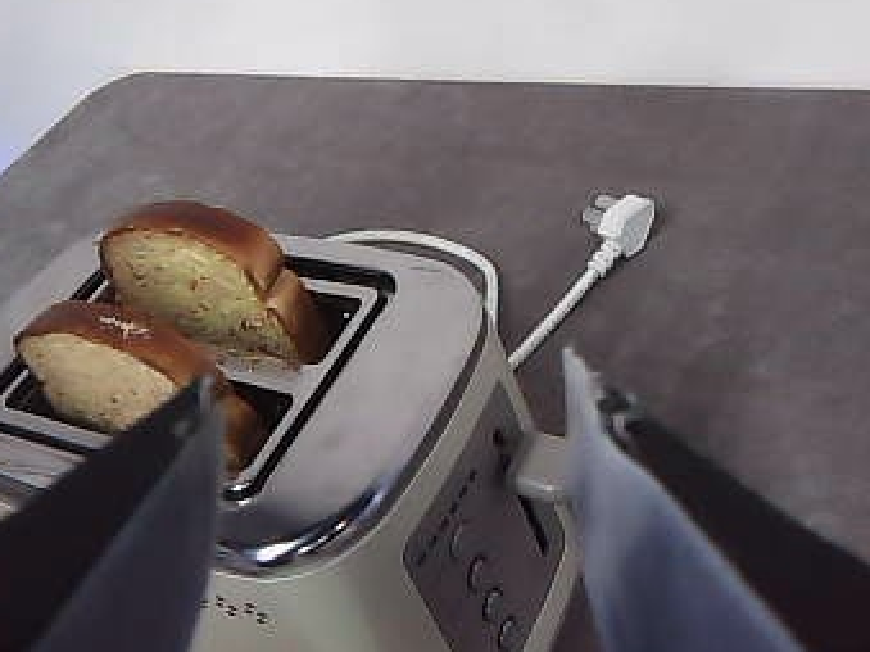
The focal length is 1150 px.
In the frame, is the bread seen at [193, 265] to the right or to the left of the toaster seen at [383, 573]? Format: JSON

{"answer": "left"}

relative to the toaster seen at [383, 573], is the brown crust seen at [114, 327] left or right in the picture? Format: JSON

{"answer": "left"}

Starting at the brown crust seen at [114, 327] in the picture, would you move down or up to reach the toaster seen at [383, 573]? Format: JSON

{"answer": "down"}

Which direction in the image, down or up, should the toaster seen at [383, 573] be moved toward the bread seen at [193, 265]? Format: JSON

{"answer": "up"}

